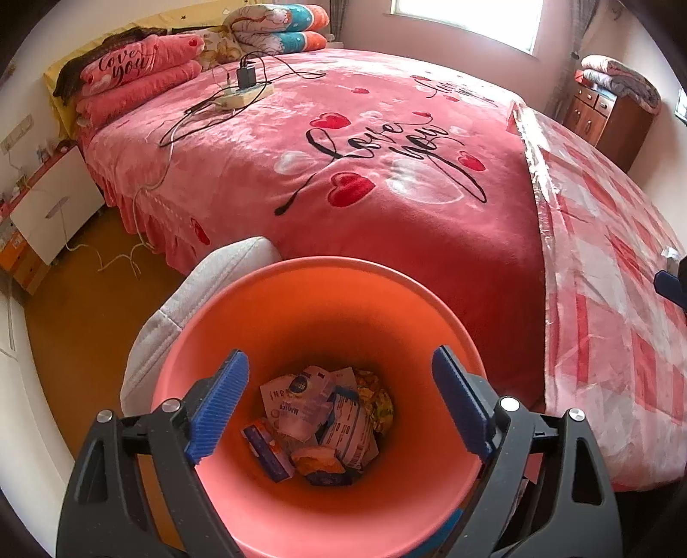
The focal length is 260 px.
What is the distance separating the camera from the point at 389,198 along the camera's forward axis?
0.27 metres

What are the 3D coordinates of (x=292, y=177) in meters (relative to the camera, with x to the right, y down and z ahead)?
(-0.059, -0.129, 0.312)

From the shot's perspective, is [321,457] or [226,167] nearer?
[321,457]

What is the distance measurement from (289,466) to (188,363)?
0.18 m

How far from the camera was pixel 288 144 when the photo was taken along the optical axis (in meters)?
0.36

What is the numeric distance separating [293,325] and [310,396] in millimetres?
104

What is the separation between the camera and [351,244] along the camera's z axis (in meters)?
0.28

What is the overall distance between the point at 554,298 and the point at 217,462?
26.3 centimetres

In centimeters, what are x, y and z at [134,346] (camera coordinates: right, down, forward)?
(-18.4, 5.9, 17.8)

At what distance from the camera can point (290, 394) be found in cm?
28.0

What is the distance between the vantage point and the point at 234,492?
0.14 meters

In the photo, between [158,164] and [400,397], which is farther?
[158,164]

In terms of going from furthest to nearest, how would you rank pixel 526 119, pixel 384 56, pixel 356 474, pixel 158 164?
pixel 384 56
pixel 158 164
pixel 526 119
pixel 356 474

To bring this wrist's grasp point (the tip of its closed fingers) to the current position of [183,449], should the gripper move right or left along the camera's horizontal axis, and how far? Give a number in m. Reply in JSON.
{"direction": "left", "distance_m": 0.045}

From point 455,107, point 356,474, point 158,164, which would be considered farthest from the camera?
point 455,107

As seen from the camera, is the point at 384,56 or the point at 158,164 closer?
the point at 158,164

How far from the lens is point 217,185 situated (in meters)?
0.35

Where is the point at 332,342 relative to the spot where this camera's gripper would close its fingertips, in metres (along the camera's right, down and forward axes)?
(-0.007, 0.032, 0.148)

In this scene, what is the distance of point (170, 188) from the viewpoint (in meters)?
0.40

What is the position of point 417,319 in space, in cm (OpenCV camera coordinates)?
(6.1, 3.1, 19.7)

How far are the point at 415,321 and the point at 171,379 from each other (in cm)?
18.1

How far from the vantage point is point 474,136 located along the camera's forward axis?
0.43 metres

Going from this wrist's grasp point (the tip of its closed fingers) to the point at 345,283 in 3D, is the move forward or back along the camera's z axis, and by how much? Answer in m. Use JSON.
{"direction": "forward", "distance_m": 0.069}

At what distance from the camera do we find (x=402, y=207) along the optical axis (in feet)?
0.86

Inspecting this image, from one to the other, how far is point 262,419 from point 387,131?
1.604 ft

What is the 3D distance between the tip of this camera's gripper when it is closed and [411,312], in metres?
0.09

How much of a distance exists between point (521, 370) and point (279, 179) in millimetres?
369
